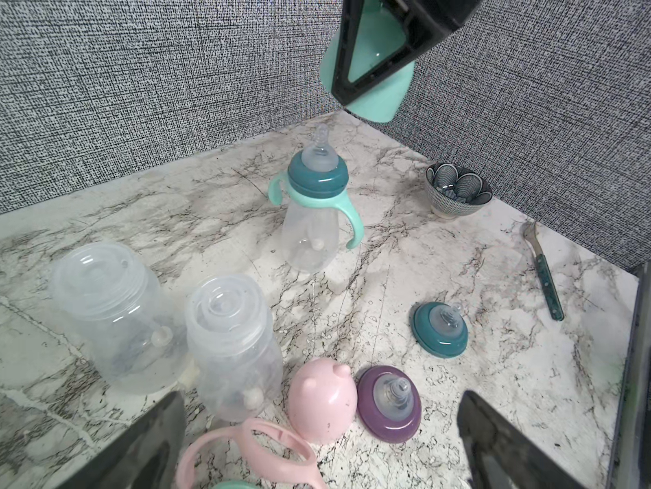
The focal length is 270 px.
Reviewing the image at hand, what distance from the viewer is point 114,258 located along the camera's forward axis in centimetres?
17.9

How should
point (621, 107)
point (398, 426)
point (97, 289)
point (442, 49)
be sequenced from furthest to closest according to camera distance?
1. point (442, 49)
2. point (621, 107)
3. point (398, 426)
4. point (97, 289)

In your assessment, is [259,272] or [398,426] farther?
[259,272]

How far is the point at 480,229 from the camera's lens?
0.488 metres

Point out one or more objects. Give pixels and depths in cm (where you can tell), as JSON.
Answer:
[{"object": "pink cap", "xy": [322, 401], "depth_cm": 22.8}, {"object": "counter", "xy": [507, 359], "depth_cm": 33.4}, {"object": "handled bottle", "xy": [311, 220]}]

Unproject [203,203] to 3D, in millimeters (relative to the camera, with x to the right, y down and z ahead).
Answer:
(-189, -58, 414)

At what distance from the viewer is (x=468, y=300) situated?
38.2 cm

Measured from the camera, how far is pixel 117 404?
0.775ft

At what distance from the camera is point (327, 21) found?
61.9 cm

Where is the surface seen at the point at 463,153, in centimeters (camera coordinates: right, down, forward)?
(31.5, -19.6, 64.1)

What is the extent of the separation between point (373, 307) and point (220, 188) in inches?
11.82

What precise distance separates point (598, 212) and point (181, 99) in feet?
2.574

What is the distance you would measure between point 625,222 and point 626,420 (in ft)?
1.187

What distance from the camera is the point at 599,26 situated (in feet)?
1.445

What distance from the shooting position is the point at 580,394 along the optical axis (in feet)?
1.054

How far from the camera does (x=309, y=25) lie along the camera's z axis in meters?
0.590

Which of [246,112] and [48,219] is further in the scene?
[246,112]

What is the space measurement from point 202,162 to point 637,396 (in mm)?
676
